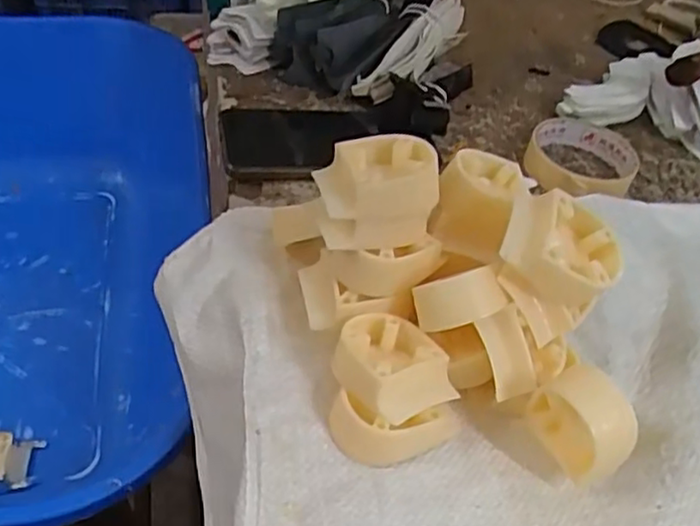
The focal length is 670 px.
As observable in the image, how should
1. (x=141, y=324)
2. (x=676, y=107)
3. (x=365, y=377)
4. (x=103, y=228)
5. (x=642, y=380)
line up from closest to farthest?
(x=365, y=377), (x=642, y=380), (x=676, y=107), (x=141, y=324), (x=103, y=228)

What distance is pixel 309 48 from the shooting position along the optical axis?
56.3 centimetres

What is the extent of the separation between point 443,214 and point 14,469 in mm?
434

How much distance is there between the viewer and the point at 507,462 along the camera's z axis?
0.350 meters

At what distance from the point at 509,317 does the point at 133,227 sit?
1.820 feet

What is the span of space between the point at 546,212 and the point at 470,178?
2.22 inches

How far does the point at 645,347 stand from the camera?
418 millimetres

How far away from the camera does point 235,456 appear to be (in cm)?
35.8

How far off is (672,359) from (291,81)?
0.380m

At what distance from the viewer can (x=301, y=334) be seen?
15.04 inches

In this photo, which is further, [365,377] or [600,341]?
[600,341]

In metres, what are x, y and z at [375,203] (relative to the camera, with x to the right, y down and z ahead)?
(0.013, -0.029, 0.337)

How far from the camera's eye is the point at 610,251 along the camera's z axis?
349 millimetres

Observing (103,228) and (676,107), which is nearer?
(676,107)

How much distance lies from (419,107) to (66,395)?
411 millimetres

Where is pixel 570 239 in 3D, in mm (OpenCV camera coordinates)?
(114, -12, 346)

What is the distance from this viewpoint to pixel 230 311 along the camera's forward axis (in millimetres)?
384

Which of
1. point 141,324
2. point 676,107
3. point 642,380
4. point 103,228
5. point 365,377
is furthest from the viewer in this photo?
point 103,228

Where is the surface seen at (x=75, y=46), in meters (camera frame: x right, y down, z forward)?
(-0.310, -0.244, 0.770)

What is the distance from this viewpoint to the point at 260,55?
598 mm

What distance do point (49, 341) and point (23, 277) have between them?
10.2 centimetres

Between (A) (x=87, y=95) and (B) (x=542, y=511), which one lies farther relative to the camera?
(A) (x=87, y=95)

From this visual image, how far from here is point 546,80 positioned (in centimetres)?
66.9
